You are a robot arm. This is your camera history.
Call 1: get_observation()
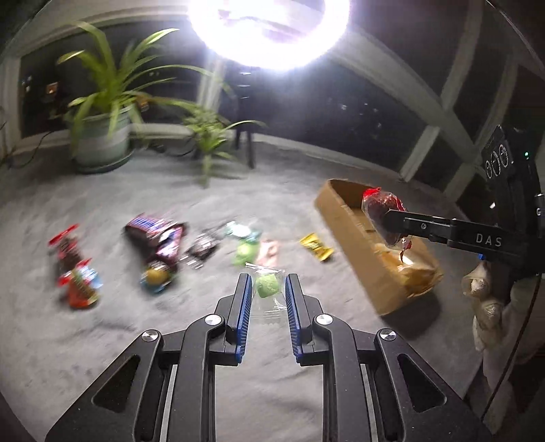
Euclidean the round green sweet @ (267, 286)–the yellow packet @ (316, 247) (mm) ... 207
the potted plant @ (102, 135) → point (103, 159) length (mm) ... 50
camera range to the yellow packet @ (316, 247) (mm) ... 319
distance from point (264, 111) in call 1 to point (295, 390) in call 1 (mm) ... 598
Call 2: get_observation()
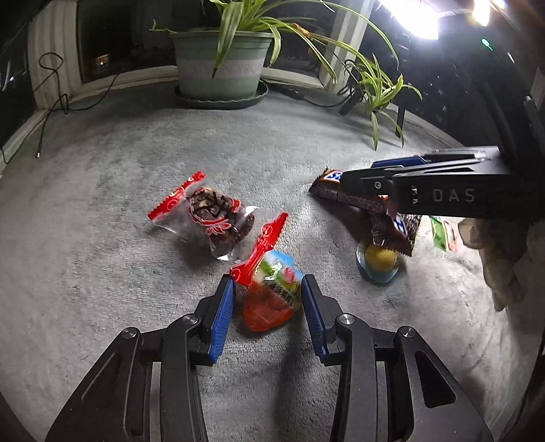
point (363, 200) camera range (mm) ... 153
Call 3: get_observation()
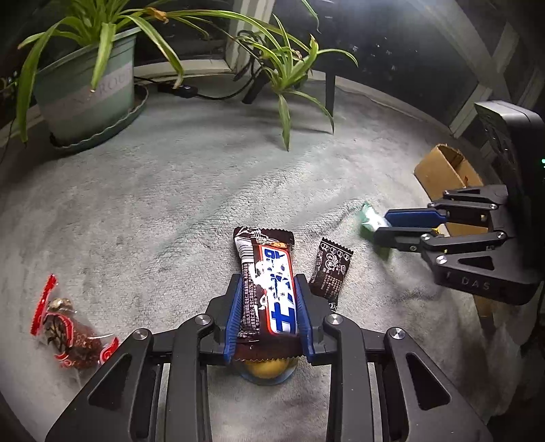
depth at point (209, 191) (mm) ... 160
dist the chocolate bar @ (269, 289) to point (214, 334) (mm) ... 45
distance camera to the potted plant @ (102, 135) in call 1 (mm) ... 249
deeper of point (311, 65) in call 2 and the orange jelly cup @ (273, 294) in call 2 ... point (311, 65) in call 2
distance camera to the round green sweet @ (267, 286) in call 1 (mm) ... 126
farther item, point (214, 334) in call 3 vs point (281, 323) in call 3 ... point (281, 323) in call 3
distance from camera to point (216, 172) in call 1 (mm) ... 390
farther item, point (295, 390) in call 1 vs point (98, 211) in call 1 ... point (98, 211) in call 1
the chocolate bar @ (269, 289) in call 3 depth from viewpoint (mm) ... 111
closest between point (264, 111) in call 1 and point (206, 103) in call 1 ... point (206, 103) in call 1
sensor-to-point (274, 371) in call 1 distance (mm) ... 175
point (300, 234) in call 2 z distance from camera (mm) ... 156
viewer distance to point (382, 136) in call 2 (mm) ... 299
